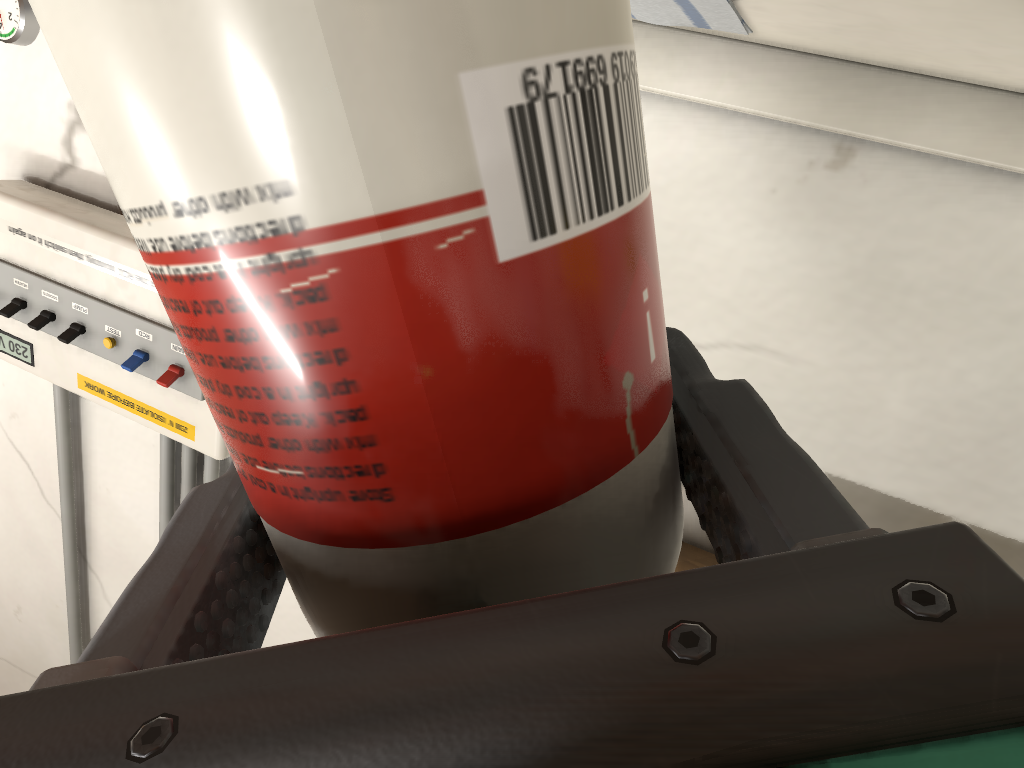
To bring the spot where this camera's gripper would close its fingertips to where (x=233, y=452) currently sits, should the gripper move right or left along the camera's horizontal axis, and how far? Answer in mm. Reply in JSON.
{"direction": "left", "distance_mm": 34}

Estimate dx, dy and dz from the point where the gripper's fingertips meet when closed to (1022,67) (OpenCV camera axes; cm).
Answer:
(32.1, -19.8, 23.5)

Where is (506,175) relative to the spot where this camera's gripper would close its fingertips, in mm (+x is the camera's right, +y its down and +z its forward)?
(8, -28, -81)

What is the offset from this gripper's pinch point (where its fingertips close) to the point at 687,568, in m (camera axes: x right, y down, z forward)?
(0.182, 0.177, 0.472)

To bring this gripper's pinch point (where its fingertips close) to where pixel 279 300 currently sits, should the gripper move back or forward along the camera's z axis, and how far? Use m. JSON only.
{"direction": "back", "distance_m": 0.079}

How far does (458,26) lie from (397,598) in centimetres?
7.4

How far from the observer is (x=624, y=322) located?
8.8 centimetres

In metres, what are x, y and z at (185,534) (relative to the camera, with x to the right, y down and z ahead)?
(-0.056, 0.026, 0.109)

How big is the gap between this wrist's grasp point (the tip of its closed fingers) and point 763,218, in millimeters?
484

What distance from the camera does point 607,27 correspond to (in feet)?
0.26

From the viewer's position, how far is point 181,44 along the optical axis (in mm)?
63

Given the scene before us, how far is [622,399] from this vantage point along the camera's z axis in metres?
0.09

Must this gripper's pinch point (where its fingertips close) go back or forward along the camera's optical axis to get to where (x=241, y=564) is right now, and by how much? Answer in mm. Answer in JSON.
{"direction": "back", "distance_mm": 43}

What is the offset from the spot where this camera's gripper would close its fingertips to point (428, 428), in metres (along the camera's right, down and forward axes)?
(-0.002, 0.001, -0.073)

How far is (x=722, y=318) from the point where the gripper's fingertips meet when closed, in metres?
0.49

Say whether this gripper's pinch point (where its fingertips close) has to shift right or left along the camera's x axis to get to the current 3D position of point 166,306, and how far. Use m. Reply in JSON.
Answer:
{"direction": "left", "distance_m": 0.039}

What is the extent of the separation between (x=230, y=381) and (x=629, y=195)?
5.9 centimetres

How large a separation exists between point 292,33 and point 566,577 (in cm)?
7.6

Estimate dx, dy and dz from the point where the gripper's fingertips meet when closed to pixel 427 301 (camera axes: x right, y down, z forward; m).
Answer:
(-0.001, -0.014, -0.079)

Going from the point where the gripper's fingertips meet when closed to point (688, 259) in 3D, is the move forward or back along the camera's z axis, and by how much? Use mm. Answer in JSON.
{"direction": "forward", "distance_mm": 433}
